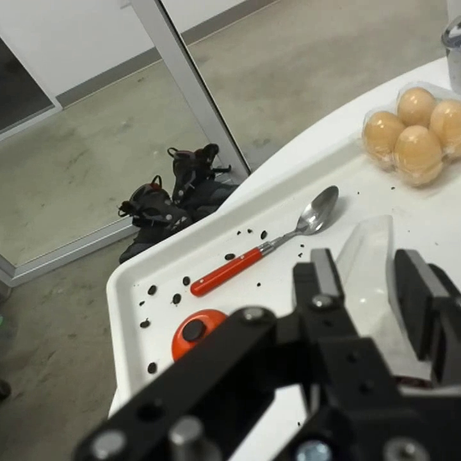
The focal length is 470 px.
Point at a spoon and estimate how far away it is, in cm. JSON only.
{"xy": [317, 212], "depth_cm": 50.1}
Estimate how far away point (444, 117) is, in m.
0.47
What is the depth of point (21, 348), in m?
1.87
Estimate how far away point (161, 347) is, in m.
0.48
